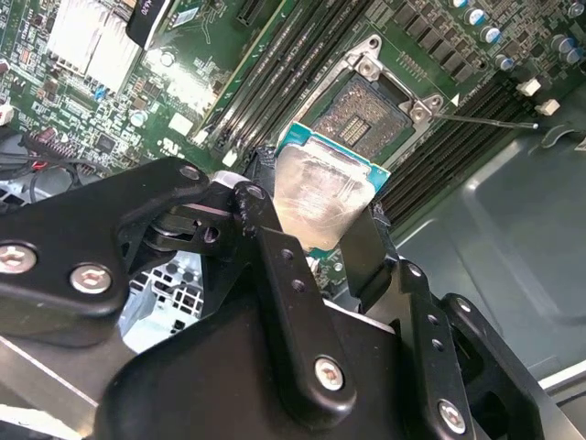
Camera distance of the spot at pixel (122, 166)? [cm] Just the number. 26
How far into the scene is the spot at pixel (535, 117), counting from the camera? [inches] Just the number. 9
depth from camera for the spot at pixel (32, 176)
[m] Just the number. 0.26
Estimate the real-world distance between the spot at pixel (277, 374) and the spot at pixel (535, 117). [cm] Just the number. 25
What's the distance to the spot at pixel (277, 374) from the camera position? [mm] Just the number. 64
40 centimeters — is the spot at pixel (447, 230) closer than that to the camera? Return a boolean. true
